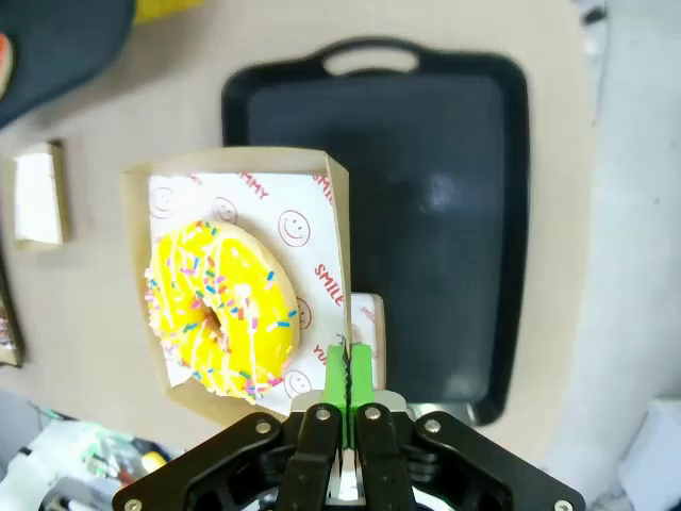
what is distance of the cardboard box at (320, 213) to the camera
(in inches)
From the viewpoint of this photo, the cardboard box at (320, 213) is 6.2 inches away.
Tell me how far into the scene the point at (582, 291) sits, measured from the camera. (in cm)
The point at (582, 291) lies at roughly 36.0 centimetres from the camera.
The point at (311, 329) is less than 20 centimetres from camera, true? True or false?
True.
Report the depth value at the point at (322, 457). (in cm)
Along the camera's viewing axis, the point at (322, 457) is 8.4 centimetres out.
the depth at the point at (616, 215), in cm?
Along the camera's viewing axis, the point at (616, 215) is 109.8 centimetres out.
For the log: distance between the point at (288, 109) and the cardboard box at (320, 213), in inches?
The estimated distance from the cardboard box at (320, 213) to the point at (288, 109) is 9.4 inches.
